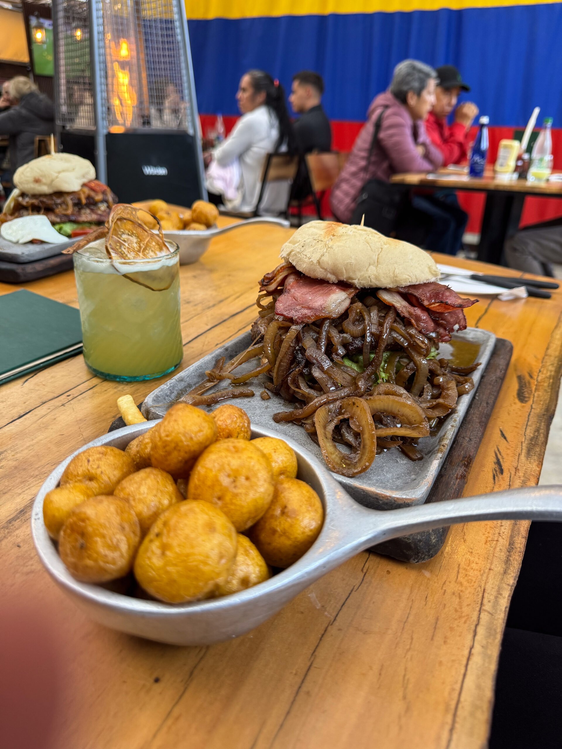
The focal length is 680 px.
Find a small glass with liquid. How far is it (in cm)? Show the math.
Location: (129, 313)
Opposite edges: (102, 240), (142, 379)
Apparent span = sqrt((142 - 102)**2 + (379 - 240)**2) = 145 px
True span ~ 10.1 cm
Distance = focal length * true span / apparent span = 680 * 10.1 / 145 = 47.4 cm
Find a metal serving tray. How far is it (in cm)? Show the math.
Location: (385, 469)
Opposite edges: (157, 388), (448, 451)
Apparent span = sqrt((448 - 157)**2 + (451 - 388)**2) = 298 px
True span ~ 18.2 cm
Distance = focal length * true span / apparent span = 680 * 18.2 / 298 = 41.5 cm
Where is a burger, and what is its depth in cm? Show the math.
Location: (361, 276)
Opposite edges: (267, 273), (476, 300)
Apparent span = sqrt((476 - 267)**2 + (300 - 273)**2) = 211 px
True span ~ 14.9 cm
Distance = focal length * true span / apparent span = 680 * 14.9 / 211 = 48.0 cm
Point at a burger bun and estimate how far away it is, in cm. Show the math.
Location: (357, 257)
Opposite edges: (284, 245), (438, 270)
Apparent span = sqrt((438 - 284)**2 + (270 - 245)**2) = 156 px
True span ~ 10.9 cm
Distance = focal length * true span / apparent span = 680 * 10.9 / 156 = 47.5 cm
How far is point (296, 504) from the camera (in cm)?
29.7
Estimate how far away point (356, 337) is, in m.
0.472
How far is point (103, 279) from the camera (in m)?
0.452
